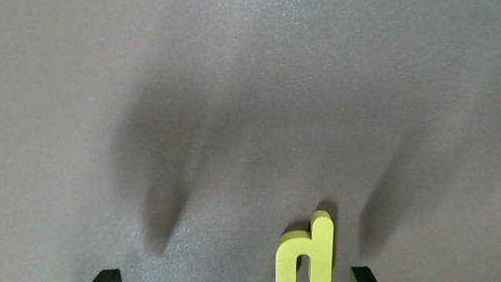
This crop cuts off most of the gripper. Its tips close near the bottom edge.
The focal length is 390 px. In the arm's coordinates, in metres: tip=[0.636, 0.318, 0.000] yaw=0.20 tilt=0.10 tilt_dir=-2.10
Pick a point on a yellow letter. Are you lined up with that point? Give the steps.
Yellow letter: pixel (296, 243)
Where the gripper would land: (237, 268)
Offset right in the picture ≈ 0.025 m
Offset up in the picture ≈ 0.016 m
Picture right, in the arm's axes = (cos(yaw), sin(yaw)) = (cos(0.20), sin(0.20)) = (0.980, 0.199)
Picture up, in the arm's axes = (-sin(yaw), cos(yaw)) = (-0.199, 0.980)
Move = offset right × picture right + offset up × picture up = 0.025 × (0.980, 0.199) + 0.016 × (-0.199, 0.980) = (0.021, 0.021) m
Target = tip + move = (0.636, 0.318) + (0.021, 0.021) = (0.657, 0.339) m
Distance to move = √(0.021² + 0.021²) = 0.030 m
Lined up (within 0.02 m)? 0.030 ≥ 0.02, so no
